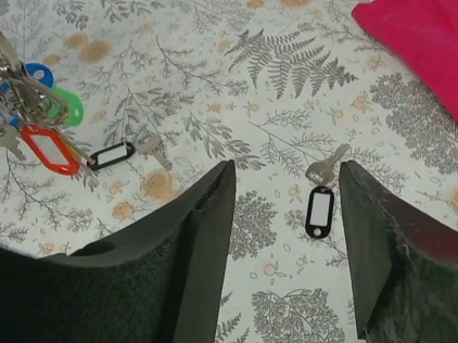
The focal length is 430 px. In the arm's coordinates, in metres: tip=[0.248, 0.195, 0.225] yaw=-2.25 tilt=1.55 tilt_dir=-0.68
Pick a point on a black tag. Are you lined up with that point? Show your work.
Black tag: at (124, 150)
Where the gripper would land if lowered straight down: (320, 322)
Offset right in the picture ≈ -0.190 m
Offset up in the picture ≈ 0.162 m
Picture right, in the arm's axes = (cos(yaw), sin(yaw)) = (cos(-2.25), sin(-2.25)) = (-0.628, -0.778)
Picture up, in the arm's axes = (-sin(yaw), cos(yaw)) = (0.778, -0.628)
Move = offset right * picture right + offset up * picture up = -0.190 * (-0.628, -0.778) + 0.162 * (0.778, -0.628) = (0.245, 0.046) m
New position = tip + move = (0.248, 0.195) + (0.245, 0.046) = (0.493, 0.241) m
Distance to move = sqrt(0.245^2 + 0.046^2) = 0.249 m
Lined up (within 0.02 m)? 0.249 >= 0.02, so no
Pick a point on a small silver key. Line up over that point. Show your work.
Small silver key: at (150, 147)
Where the gripper would land if lowered straight down: (320, 322)
Offset right in the picture ≈ -0.164 m
Offset up in the picture ≈ 0.165 m
Picture right, in the arm's axes = (cos(yaw), sin(yaw)) = (cos(-2.25), sin(-2.25)) = (-0.628, -0.778)
Picture up, in the arm's axes = (-sin(yaw), cos(yaw)) = (0.778, -0.628)
Move = offset right * picture right + offset up * picture up = -0.164 * (-0.628, -0.778) + 0.165 * (0.778, -0.628) = (0.231, 0.024) m
New position = tip + move = (0.248, 0.195) + (0.231, 0.024) = (0.479, 0.219) m
Distance to move = sqrt(0.231^2 + 0.024^2) = 0.232 m
Already lined up (within 0.02 m)? 0.232 >= 0.02, so no
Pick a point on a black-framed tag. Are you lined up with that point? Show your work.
Black-framed tag: at (321, 201)
Where the gripper would land if lowered straight down: (320, 322)
Offset right in the picture ≈ 0.005 m
Offset up in the picture ≈ 0.098 m
Picture right, in the arm's axes = (cos(yaw), sin(yaw)) = (cos(-2.25), sin(-2.25)) = (-0.628, -0.778)
Picture up, in the arm's axes = (-sin(yaw), cos(yaw)) = (0.778, -0.628)
Move = offset right * picture right + offset up * picture up = 0.005 * (-0.628, -0.778) + 0.098 * (0.778, -0.628) = (0.073, -0.065) m
New position = tip + move = (0.248, 0.195) + (0.073, -0.065) = (0.321, 0.130) m
Distance to move = sqrt(0.073^2 + (-0.065)^2) = 0.098 m
Lined up (within 0.02 m)? 0.098 >= 0.02, so no
